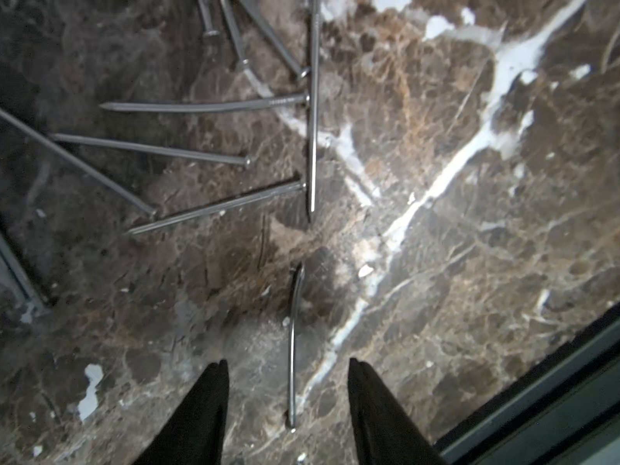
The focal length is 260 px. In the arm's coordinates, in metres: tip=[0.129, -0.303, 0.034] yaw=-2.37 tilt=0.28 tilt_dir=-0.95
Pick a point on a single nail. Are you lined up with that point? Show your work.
Single nail: pixel (291, 353)
Spot straight below the gripper: (286, 336)
Error right in the image ≈ 0.002 m
Error up in the image ≈ -0.008 m
Image right, in the arm's axes = (cos(yaw), sin(yaw)) = (cos(-2.37), sin(-2.37)) = (-0.717, -0.697)
Image up, in the arm's axes = (-sin(yaw), cos(yaw)) = (0.697, -0.717)
Move = error right * image right + error up * image up = 0.002 * (-0.717, -0.697) + (-0.008) * (0.697, -0.717) = (-0.007, 0.004) m
Goal = tip + move = (0.129, -0.303) + (-0.007, 0.004) = (0.122, -0.299) m
Length of the move = sqrt((-0.007)^2 + 0.004^2) = 0.008 m
Lined up (within 0.02 m)? 0.008 < 0.02, so yes
